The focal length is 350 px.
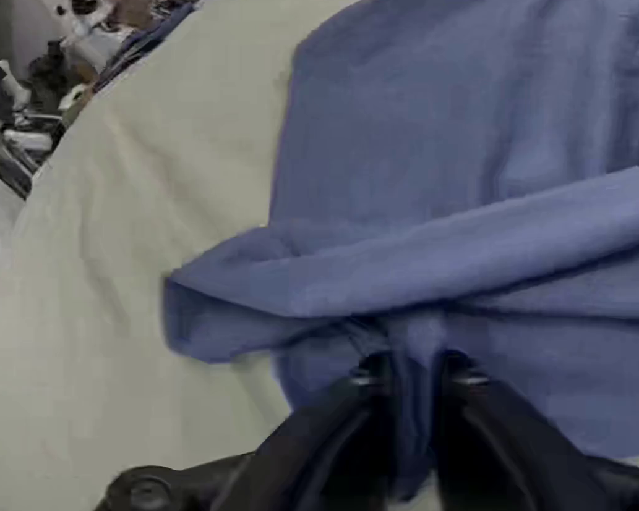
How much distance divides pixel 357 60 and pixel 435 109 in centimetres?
6.1

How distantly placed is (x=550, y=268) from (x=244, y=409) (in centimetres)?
12.4

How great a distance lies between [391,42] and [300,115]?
60mm

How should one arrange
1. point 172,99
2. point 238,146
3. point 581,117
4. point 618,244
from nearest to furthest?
point 618,244 → point 581,117 → point 238,146 → point 172,99

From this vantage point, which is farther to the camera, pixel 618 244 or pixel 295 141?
pixel 295 141

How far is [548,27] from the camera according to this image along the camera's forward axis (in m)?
0.11

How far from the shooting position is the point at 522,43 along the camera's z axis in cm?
11.3

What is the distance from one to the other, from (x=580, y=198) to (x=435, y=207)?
4.6 cm

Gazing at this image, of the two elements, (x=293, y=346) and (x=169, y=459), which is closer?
(x=293, y=346)

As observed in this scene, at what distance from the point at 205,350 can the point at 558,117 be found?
6.22 inches

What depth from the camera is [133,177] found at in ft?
0.99

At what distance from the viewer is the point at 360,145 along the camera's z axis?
135mm

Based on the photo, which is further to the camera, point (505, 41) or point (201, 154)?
point (201, 154)

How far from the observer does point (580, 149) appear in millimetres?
88

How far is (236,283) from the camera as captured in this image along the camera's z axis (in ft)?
0.41

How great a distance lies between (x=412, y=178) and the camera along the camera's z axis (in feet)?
0.39

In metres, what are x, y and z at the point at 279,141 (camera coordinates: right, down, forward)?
(-0.024, -0.063, 0.193)

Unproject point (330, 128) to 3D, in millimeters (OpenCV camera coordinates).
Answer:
(4, -56, 148)

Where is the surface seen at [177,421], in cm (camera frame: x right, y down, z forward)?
(-7.0, 7.8, 15.2)

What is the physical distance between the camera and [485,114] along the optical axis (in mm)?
112

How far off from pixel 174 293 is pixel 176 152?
0.17 meters

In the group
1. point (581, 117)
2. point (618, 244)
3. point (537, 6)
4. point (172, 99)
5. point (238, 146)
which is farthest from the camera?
point (172, 99)

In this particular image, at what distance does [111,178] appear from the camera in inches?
13.24
